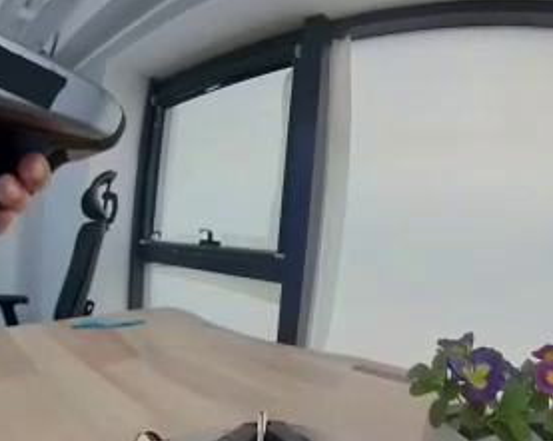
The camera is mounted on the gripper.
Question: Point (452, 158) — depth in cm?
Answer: 83.7 centimeters

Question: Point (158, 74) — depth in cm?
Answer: 145.2 centimeters

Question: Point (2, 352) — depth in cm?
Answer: 38.1 centimeters

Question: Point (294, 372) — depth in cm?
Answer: 48.6 centimeters

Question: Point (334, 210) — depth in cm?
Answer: 100.7 centimeters

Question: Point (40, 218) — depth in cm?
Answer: 159.1 centimeters

